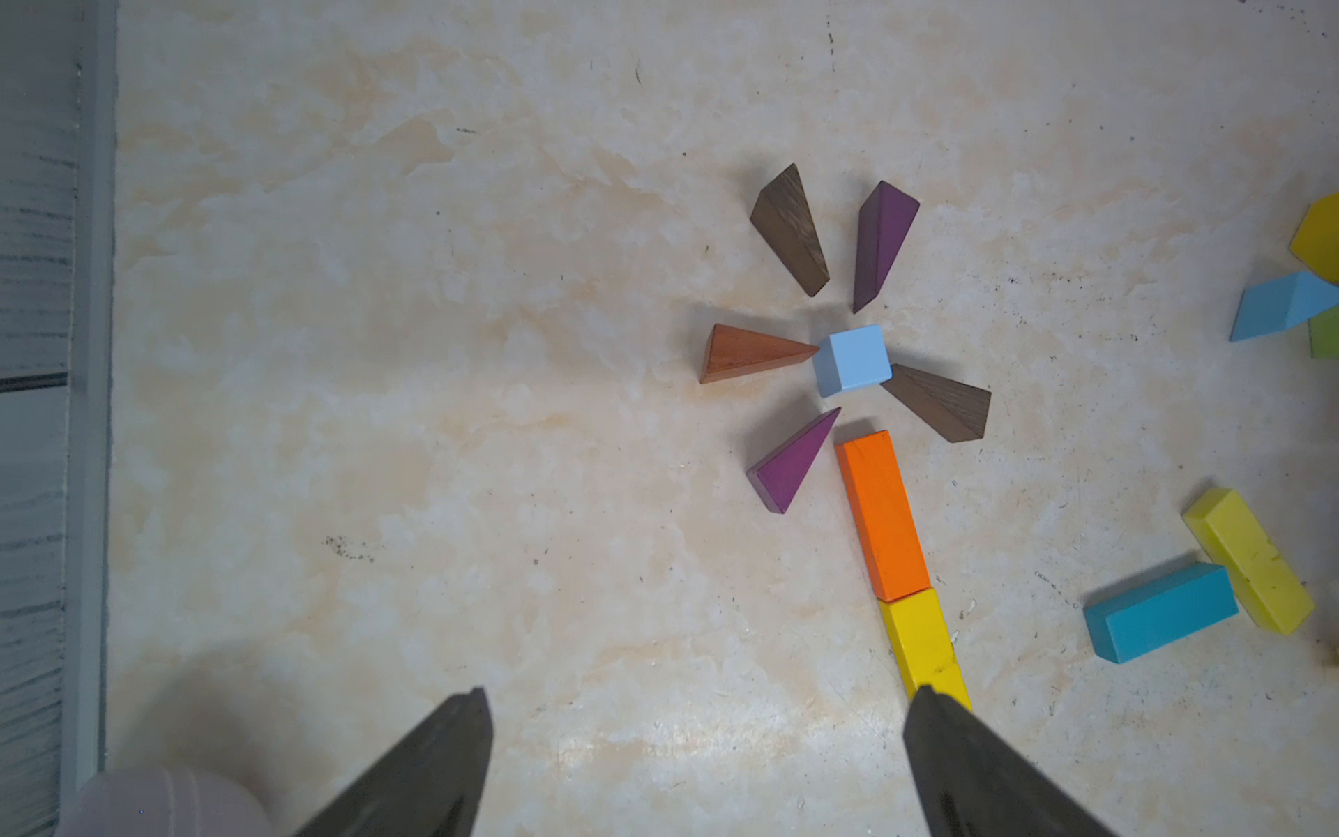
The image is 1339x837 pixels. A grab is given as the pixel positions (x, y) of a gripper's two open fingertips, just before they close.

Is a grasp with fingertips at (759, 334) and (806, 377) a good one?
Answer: No

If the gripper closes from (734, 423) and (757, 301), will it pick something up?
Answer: Yes

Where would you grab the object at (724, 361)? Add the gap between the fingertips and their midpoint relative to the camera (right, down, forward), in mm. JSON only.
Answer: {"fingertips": [[744, 318], [759, 391]], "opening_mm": 41, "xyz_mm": [38, -47, 270]}

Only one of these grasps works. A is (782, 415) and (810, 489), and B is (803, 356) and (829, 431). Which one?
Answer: A

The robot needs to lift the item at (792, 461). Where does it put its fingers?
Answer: [[753, 431], [815, 474]]

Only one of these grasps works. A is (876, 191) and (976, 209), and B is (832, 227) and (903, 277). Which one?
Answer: B

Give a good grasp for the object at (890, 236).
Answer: [[842, 252], [907, 262]]

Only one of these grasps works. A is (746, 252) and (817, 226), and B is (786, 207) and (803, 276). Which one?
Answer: A

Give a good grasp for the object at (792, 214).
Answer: [[762, 261], [812, 205]]

